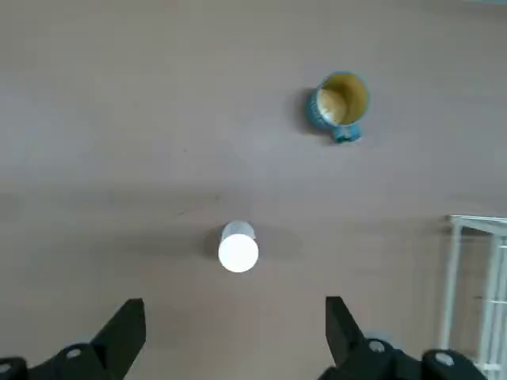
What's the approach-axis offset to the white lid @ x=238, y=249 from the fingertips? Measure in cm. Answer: 26.7
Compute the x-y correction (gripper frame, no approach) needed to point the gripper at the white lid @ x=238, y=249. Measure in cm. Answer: 1.4 to the left, 5.8 down
